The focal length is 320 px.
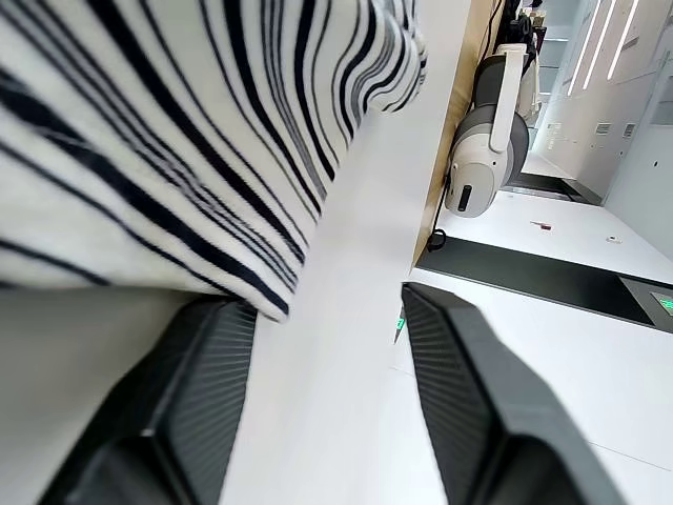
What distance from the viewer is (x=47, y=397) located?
70 millimetres

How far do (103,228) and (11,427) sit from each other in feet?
0.153

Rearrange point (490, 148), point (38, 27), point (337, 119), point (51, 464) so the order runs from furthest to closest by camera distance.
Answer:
point (490, 148)
point (337, 119)
point (51, 464)
point (38, 27)

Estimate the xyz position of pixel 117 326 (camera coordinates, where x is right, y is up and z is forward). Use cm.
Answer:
(-5.1, -1.3, 7.6)

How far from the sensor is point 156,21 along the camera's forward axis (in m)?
0.062

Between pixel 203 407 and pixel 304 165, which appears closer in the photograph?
pixel 203 407

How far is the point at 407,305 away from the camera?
0.092m

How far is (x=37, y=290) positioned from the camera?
0.062 metres

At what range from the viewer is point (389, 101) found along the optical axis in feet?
0.479

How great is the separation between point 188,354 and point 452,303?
59 mm

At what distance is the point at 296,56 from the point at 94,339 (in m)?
0.087

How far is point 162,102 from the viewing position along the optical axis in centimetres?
6.8

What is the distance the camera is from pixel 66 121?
0.057 metres

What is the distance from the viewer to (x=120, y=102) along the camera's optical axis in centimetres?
6.2

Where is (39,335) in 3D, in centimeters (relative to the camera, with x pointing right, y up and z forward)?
(-6.0, -1.3, 6.5)

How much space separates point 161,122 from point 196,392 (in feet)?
0.187

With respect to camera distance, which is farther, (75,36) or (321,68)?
(321,68)

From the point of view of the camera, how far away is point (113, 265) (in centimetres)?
6.9

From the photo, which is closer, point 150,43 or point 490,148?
point 150,43

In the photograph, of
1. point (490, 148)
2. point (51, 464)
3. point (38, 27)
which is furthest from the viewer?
point (490, 148)

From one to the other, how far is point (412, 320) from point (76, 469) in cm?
7.5

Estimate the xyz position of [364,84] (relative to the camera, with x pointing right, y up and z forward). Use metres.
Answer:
(0.011, 0.071, 0.121)

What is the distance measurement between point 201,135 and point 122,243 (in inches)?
1.17
